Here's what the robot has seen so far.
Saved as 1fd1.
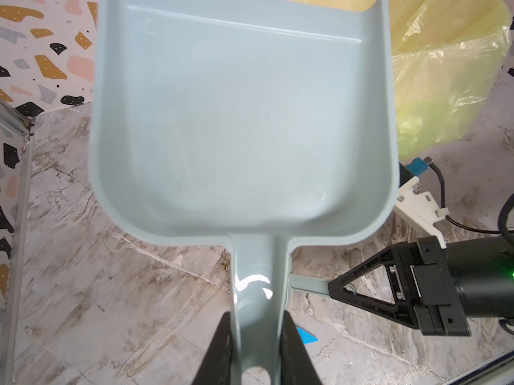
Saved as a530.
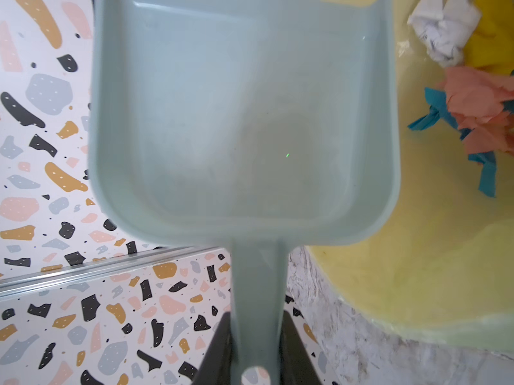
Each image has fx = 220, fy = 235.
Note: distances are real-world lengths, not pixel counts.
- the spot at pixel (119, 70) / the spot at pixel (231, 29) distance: 5.2 centimetres.
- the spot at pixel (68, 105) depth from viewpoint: 35.7 centimetres.
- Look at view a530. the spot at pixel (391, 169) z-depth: 9.3 centimetres.
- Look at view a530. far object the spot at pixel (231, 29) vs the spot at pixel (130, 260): The spot at pixel (130, 260).
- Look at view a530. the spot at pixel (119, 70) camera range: 9.1 centimetres.
